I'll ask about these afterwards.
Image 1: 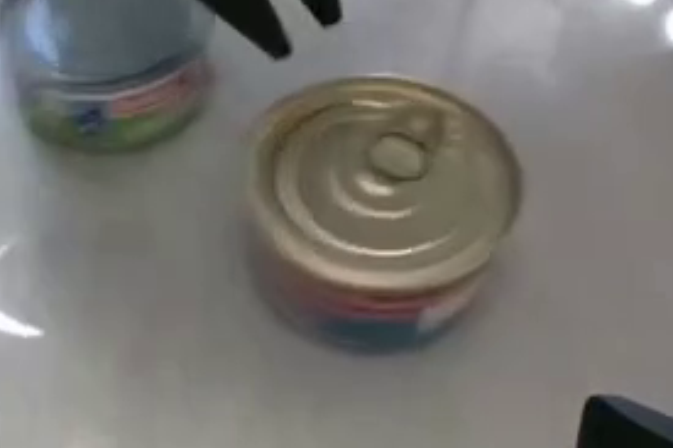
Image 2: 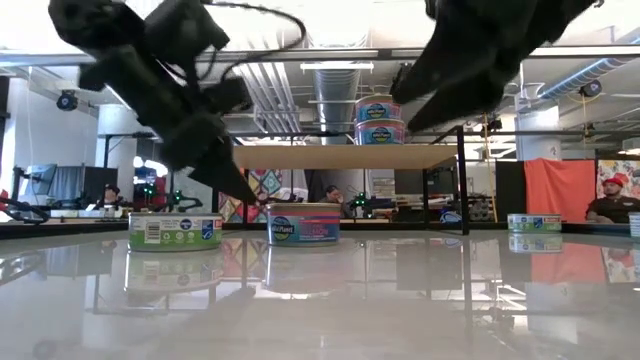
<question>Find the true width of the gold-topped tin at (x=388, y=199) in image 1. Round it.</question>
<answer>My estimate is 0.08 meters.</answer>
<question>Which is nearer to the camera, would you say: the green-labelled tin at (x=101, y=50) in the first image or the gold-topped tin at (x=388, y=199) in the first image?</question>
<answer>The gold-topped tin is the nearer one.</answer>
